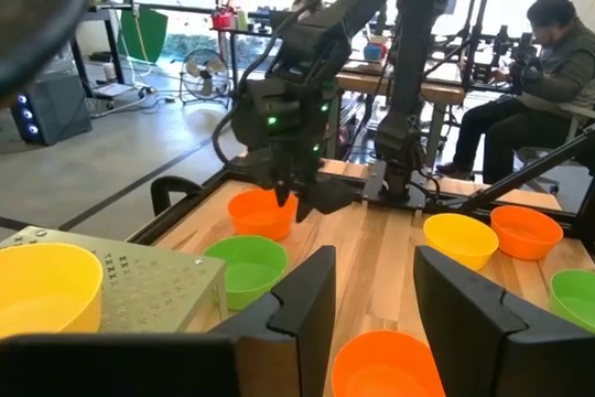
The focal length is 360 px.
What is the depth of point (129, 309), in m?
0.295
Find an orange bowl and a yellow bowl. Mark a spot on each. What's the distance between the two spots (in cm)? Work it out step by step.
Orange bowl: pixel (532, 231), depth ≈ 66.3 cm
Yellow bowl: pixel (458, 235), depth ≈ 63.8 cm
Offset in the image plane ≈ 14.7 cm
Depth offset = 66.3 - 63.8 = 2.5 cm
Straight-line distance = sqrt(offset in the image plane^2 + depth offset^2) = sqrt(14.7^2 + 2.5^2) = 14.9 cm
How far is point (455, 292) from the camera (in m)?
0.076
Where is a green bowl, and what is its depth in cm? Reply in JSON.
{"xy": [593, 301], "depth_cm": 52.1}
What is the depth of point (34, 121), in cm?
301.4
